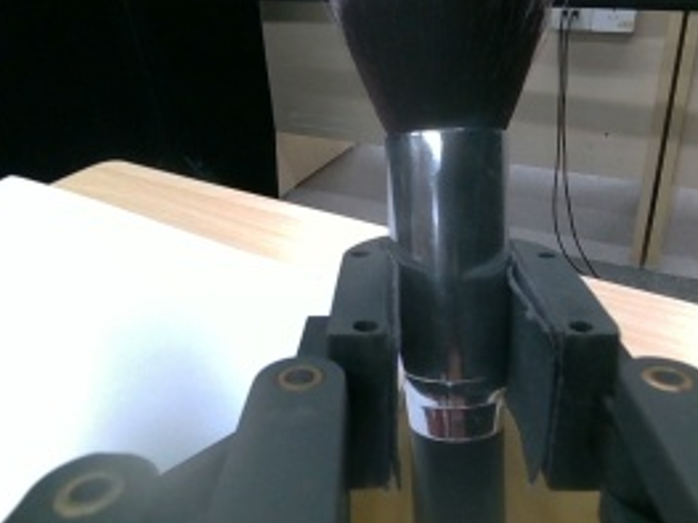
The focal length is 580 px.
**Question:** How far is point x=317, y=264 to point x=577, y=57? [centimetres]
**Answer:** The distance is about 106.3 centimetres.

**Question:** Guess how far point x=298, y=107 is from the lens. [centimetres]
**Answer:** Around 172.8 centimetres.

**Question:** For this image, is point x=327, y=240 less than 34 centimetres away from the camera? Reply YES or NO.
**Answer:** NO

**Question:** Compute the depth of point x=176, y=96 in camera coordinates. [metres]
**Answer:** It's 1.450 metres away.

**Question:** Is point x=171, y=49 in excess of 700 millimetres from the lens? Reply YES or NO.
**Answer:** YES

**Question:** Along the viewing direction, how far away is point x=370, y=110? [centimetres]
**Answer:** The depth is 159.8 centimetres.

